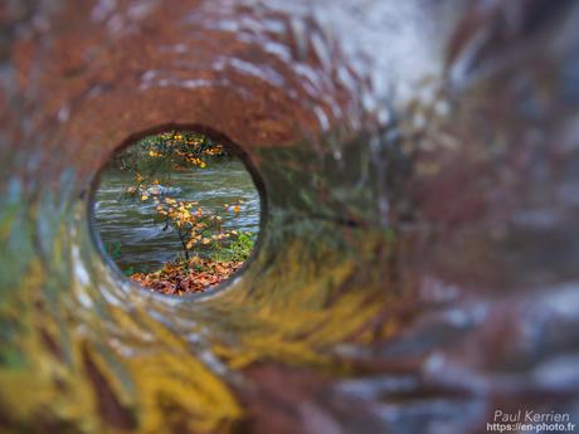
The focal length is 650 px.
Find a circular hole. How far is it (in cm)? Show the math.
Position in the image: (178, 210)
Edge pixels: (91, 204), (261, 217)
Size in the image = sqrt((261 - 91)^2 + (217 - 204)^2) = 170 px
Real size: about 8.0 cm
Distance = focal length * real size / size in the image = 650 * 8.0 / 170 = 30.6 cm
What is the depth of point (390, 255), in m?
0.125
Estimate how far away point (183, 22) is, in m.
0.126
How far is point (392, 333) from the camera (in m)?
0.121
